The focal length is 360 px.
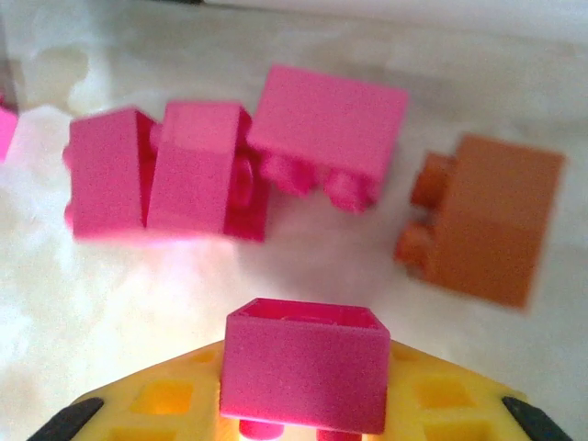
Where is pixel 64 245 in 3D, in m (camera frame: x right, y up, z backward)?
(-0.080, -0.007, -0.125)

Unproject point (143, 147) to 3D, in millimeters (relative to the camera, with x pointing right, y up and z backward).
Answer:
(-37, 19, -88)

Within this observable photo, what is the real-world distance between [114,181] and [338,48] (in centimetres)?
7.7

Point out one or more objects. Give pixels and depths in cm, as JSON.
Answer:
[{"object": "pink lego", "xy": [304, 363], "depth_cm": 6.1}]

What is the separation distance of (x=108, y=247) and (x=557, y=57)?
0.147 metres

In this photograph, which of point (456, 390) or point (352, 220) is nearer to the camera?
point (456, 390)

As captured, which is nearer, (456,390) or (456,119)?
(456,390)

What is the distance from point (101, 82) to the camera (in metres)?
0.130

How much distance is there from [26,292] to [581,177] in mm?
176

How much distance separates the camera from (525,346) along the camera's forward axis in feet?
0.303

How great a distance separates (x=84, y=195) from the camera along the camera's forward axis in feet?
0.289

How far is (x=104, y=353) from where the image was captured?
0.117 metres

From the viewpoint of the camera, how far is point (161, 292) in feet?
0.377

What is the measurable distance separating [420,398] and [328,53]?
0.323ft

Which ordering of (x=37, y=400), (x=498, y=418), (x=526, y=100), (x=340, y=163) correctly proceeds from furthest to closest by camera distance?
(x=37, y=400) > (x=526, y=100) > (x=340, y=163) > (x=498, y=418)

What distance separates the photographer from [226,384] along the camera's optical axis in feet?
0.205

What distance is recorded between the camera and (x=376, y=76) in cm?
10.9

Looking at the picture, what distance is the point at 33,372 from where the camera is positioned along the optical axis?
121 millimetres
